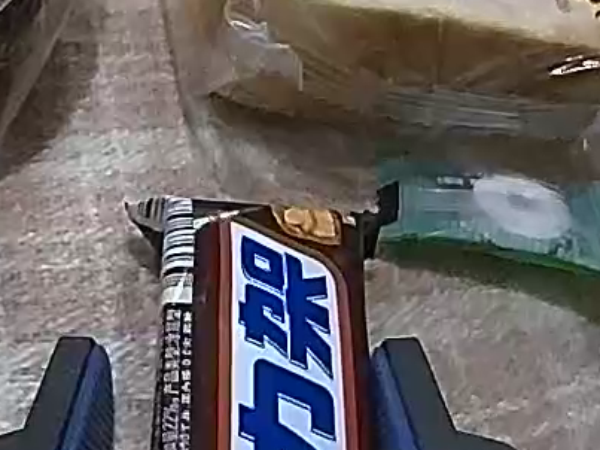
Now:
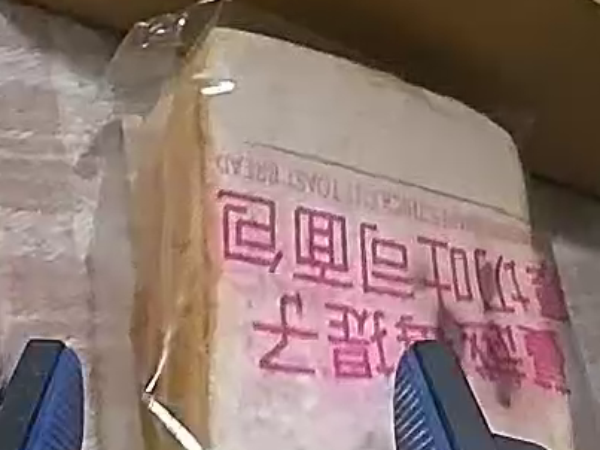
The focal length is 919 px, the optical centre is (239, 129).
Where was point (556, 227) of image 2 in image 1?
out of view
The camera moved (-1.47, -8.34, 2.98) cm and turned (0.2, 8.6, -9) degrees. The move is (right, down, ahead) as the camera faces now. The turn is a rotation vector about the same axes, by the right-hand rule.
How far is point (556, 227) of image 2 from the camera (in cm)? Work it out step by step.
Match in image 1: out of view, so can't triangulate
Estimated depth ≈ 23.4 cm
